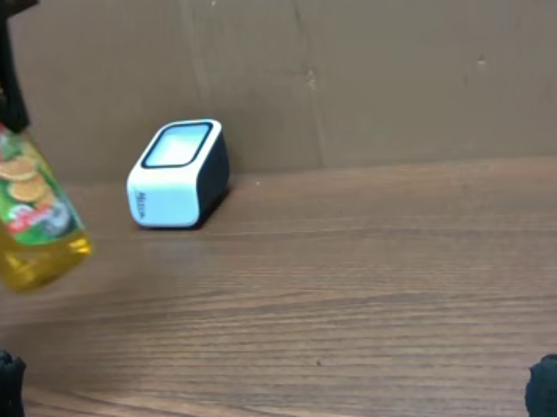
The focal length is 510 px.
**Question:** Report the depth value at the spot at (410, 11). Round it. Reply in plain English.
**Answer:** 0.53 metres, roughly.

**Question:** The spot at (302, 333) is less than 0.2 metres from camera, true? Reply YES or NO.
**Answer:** NO

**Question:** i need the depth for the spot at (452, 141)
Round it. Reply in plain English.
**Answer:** Roughly 0.59 metres from the viewpoint.

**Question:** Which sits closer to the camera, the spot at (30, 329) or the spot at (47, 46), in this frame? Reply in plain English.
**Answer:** Going with the spot at (30, 329).

